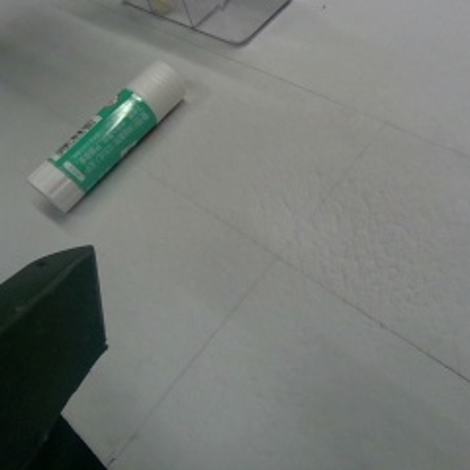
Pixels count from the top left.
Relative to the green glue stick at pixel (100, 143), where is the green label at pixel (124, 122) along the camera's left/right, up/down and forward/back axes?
Right: 0.010 metres; up: 0.012 metres; forward: 0.005 metres.

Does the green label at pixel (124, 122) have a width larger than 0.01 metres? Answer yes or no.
Yes.

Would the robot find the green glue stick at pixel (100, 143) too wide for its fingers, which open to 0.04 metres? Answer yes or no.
No.

